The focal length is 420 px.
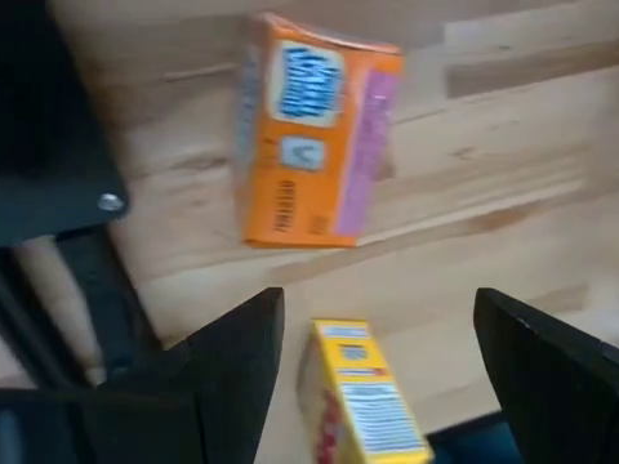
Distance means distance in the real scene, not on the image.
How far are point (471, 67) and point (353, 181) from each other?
167 mm

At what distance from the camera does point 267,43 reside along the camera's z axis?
12.1 cm

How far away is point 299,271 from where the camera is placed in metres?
0.30

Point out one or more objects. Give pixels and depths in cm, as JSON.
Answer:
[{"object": "yellow box", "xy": [364, 400], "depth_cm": 24.6}, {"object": "orange box", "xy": [312, 129], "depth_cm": 12.8}]

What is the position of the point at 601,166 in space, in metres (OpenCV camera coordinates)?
(0.224, -0.050, 0.299)

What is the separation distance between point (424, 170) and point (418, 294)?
0.10m

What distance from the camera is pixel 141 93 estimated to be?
0.23 meters

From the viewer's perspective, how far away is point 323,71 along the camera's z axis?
122mm

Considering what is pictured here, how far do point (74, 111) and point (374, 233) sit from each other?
189mm

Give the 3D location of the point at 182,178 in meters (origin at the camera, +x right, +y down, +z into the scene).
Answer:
(-0.075, -0.032, 0.256)

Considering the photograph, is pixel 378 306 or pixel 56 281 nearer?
pixel 56 281

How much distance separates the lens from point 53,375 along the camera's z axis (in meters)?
0.28

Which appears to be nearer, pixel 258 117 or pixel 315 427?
pixel 258 117

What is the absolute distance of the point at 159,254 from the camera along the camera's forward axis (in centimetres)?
27.5

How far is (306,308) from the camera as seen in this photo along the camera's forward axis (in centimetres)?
31.3

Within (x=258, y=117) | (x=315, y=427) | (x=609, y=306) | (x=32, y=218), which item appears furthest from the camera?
(x=609, y=306)

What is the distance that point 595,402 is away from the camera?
5.8cm

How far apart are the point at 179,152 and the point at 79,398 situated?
0.23 m
